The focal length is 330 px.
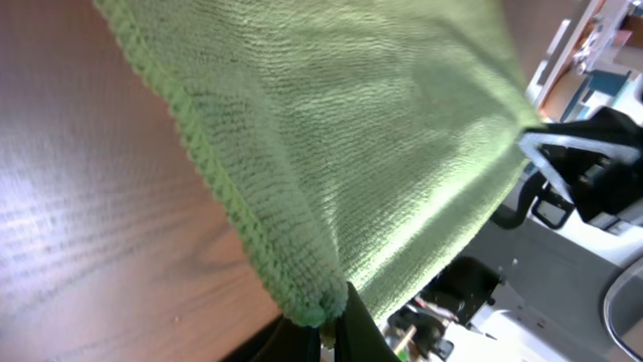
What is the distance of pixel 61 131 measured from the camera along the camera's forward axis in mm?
129

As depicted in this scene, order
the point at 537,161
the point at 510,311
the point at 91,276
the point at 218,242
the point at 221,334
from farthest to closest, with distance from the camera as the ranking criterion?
the point at 510,311 > the point at 221,334 > the point at 537,161 > the point at 218,242 > the point at 91,276

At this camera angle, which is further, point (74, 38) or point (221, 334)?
point (221, 334)

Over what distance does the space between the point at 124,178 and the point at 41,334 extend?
0.094m

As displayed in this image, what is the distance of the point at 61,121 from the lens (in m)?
0.127

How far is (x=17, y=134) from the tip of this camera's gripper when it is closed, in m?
0.125

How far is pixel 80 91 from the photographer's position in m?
0.127

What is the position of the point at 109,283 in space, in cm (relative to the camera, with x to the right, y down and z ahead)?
(-12.1, 5.7, 18.2)

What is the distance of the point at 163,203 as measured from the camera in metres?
0.183

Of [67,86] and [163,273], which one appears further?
[163,273]

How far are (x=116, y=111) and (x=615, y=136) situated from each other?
12.99 inches

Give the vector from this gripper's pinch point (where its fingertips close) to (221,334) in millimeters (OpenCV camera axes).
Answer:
(-95, 110, 210)

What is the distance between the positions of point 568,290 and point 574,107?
212.3cm

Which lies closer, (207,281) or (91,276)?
(91,276)

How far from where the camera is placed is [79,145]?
136 mm

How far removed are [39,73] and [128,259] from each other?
0.354 feet

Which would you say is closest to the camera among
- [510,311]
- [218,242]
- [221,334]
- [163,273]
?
[163,273]

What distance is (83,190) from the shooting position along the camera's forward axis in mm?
147

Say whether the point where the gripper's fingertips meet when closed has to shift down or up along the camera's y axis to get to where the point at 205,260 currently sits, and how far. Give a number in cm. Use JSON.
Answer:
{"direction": "down", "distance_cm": 2.3}

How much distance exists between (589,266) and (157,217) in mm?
3191

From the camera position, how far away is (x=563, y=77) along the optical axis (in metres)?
1.092

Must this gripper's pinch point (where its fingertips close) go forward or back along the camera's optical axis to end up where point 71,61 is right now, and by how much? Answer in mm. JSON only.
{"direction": "forward", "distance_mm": 25}

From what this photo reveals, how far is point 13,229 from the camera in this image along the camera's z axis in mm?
133

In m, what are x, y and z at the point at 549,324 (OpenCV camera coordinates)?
(0.320, 0.203, 0.459)

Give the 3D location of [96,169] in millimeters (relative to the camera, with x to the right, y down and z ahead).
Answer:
(-103, -6, 147)

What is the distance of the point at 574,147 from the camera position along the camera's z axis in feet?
0.864

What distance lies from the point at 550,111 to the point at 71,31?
135.9 centimetres
